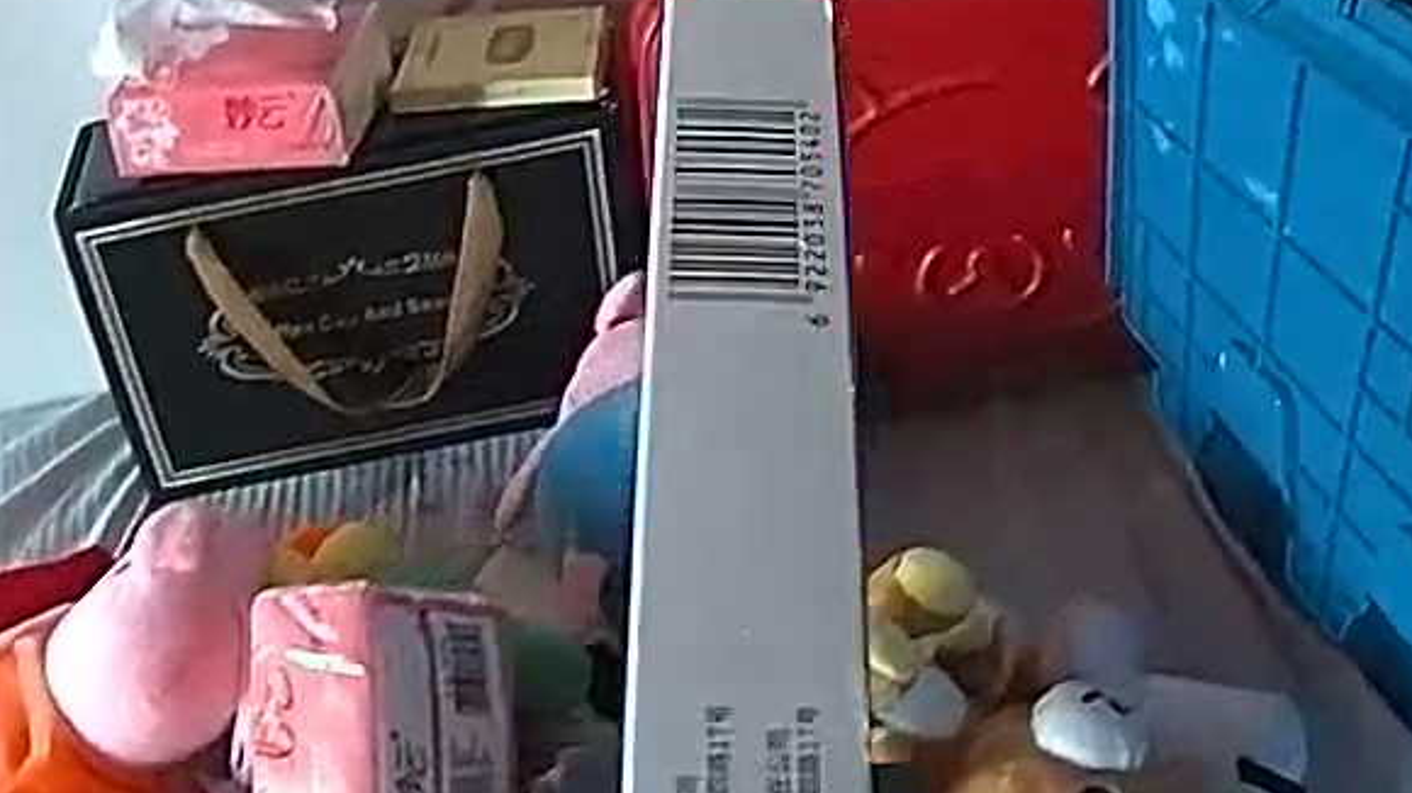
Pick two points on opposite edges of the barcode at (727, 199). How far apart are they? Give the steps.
Physical size ≈ 1.4 cm
Edge pixels: (665, 199), (824, 199)
Size in the image = 824 - 665 = 159 px
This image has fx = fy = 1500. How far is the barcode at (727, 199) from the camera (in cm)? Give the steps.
Depth = focal length × physical size / size in the image = 1500 × 1.4 / 159 = 13.2 cm
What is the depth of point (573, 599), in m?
0.591
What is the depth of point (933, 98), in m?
0.674
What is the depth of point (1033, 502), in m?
0.728
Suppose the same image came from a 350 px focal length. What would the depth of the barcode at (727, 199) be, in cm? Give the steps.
Depth = focal length × physical size / size in the image = 350 × 1.4 / 159 = 3.1 cm
